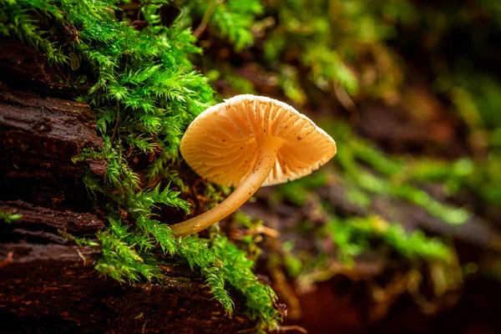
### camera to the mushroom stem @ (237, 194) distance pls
The depth is 0.08 meters.

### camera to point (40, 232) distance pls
The depth is 0.07 meters.

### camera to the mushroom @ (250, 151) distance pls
The depth is 0.08 meters.

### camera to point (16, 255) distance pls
The depth is 0.06 meters.

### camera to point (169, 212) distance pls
The depth is 0.08 meters.

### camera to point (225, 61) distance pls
The depth is 0.10 meters.

